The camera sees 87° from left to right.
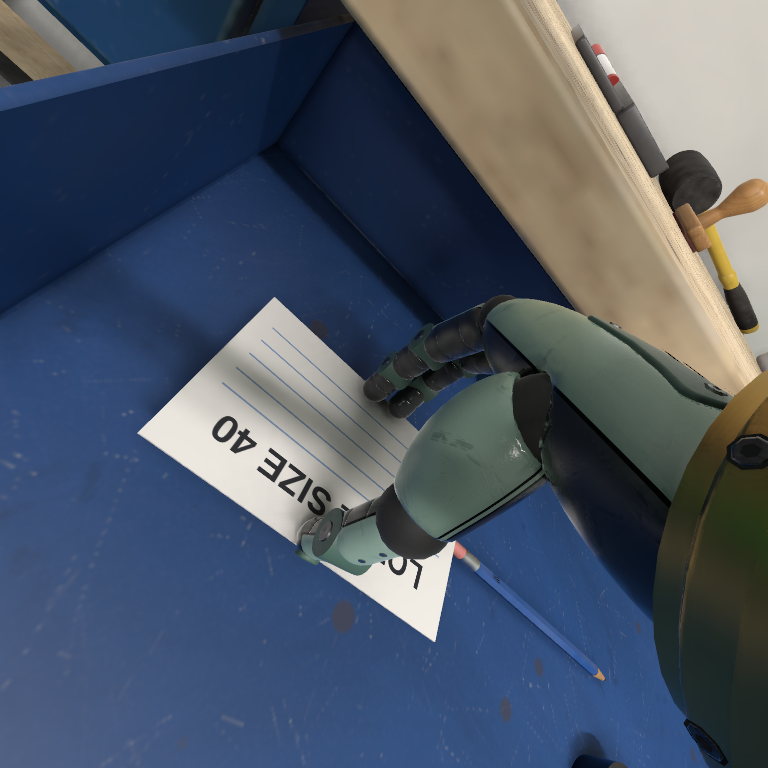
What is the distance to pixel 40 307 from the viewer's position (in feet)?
0.460

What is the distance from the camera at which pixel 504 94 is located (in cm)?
12.6

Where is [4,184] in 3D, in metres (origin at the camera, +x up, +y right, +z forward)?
(0.045, -0.085, 0.090)

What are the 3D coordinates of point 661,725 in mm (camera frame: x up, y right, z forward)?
(-273, 222, 320)

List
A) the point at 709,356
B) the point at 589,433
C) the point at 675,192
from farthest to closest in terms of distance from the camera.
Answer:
the point at 675,192 → the point at 709,356 → the point at 589,433

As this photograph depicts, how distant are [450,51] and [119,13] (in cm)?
17.7

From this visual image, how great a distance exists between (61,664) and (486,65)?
0.214 metres

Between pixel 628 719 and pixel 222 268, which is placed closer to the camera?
pixel 222 268

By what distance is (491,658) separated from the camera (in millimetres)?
223

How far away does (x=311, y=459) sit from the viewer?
0.479 feet

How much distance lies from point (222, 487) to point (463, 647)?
0.552 ft

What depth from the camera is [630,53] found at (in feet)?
1.915

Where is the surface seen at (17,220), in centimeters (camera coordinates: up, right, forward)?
(4.2, -9.4, 10.3)

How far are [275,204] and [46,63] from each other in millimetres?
863

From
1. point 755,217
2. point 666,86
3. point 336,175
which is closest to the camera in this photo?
point 336,175

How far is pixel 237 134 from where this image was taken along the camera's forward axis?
0.191 metres

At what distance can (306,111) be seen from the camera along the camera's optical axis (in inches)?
9.72

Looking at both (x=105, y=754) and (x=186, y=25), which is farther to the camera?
(x=186, y=25)

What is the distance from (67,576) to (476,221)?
269 mm

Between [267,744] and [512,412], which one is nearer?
[512,412]

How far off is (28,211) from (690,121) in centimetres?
84.3

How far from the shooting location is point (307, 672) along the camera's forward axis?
0.155 m

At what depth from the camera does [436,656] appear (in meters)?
0.198
